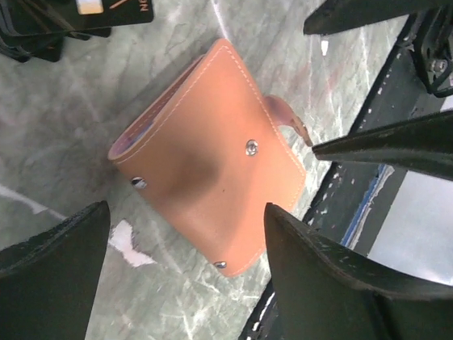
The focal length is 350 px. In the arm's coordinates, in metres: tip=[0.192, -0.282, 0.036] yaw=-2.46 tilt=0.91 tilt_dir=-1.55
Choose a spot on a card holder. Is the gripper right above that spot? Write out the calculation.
Card holder: at (204, 157)
Going straight down, the gripper lands at: (171, 203)
Offset right in the picture ≈ 0.017 m
Offset up in the picture ≈ 0.020 m
Picture right, in the arm's axes = (cos(yaw), sin(yaw)) = (cos(-2.46), sin(-2.46)) = (-0.777, -0.630)
Picture up, in the arm's axes = (-sin(yaw), cos(yaw)) = (0.630, -0.777)
Move = offset right · picture right + offset up · picture up = 0.017 · (-0.777, -0.630) + 0.020 · (0.630, -0.777) = (-0.001, -0.026) m
New position = tip + move = (0.192, -0.282) + (-0.001, -0.026) = (0.191, -0.308) m
Length of the move = √((-0.001)² + (-0.026)²) = 0.026 m
Lined up (within 0.02 m)? 0.026 ≥ 0.02, so no
